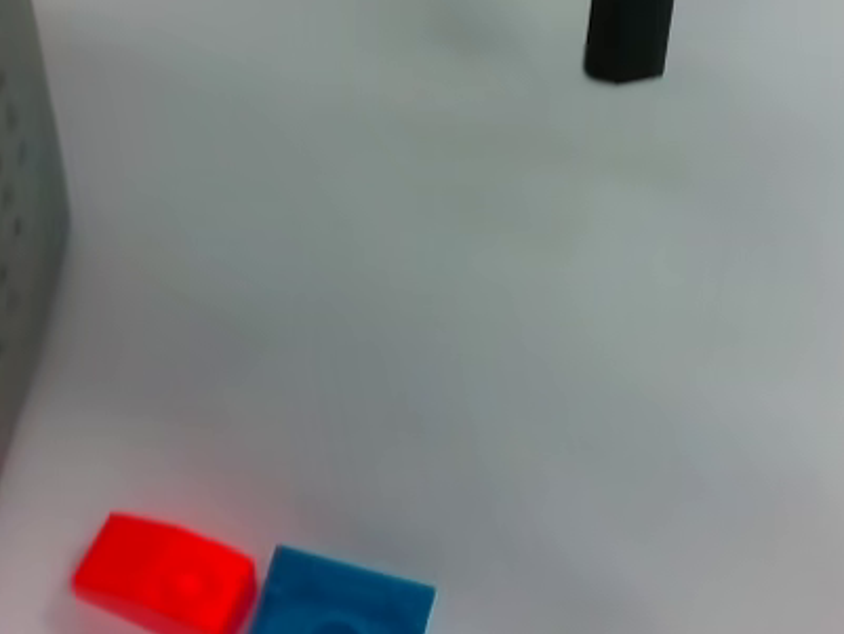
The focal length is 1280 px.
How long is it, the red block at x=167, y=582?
3.3 cm

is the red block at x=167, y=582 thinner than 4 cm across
yep

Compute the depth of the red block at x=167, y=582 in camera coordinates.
23.5 cm

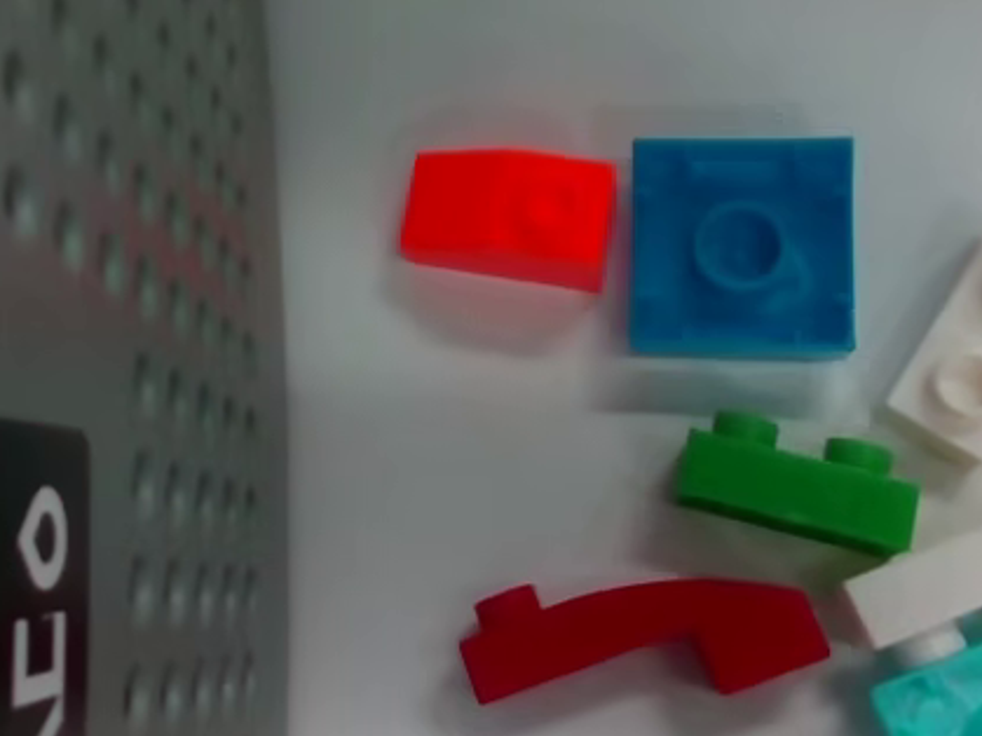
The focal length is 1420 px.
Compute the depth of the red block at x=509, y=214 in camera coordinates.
21.1 cm

